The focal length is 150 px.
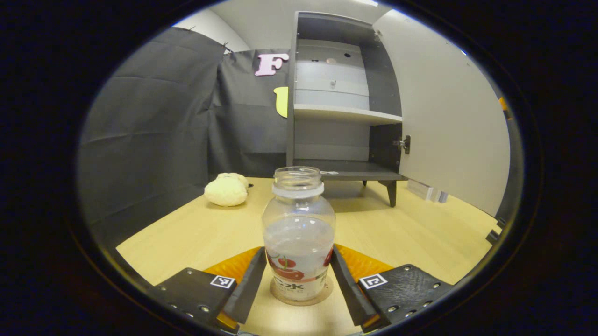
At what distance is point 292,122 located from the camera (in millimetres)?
336

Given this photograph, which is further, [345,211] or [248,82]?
[248,82]

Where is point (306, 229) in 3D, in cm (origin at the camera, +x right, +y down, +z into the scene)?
(0.6, 4.7, 9.6)

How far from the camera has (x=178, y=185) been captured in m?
0.59

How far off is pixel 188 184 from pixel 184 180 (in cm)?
3.4

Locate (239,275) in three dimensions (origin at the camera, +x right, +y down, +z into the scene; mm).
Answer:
(-45, 92, 81)

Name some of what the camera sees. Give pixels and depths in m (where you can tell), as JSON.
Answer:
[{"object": "table", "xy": [411, 233], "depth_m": 0.249}, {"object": "round coaster", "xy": [312, 301]}, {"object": "cream plush toy", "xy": [226, 189], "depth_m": 0.395}, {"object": "clear bottle", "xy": [299, 233]}, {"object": "grey cabinet", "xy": [341, 112], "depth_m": 0.336}]

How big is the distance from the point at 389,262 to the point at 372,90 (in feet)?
2.27

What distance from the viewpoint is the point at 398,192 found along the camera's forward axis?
0.52 m

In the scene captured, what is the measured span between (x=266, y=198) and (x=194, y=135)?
62.3 centimetres

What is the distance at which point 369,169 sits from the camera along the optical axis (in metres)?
0.43

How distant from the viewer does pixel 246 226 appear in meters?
0.32

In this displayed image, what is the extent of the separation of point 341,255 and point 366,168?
39.1 centimetres

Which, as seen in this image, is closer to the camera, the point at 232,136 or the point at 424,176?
the point at 424,176

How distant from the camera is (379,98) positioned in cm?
46.7

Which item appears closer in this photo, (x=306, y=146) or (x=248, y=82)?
(x=306, y=146)

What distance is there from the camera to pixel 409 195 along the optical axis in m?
0.48

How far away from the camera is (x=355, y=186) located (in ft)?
1.99
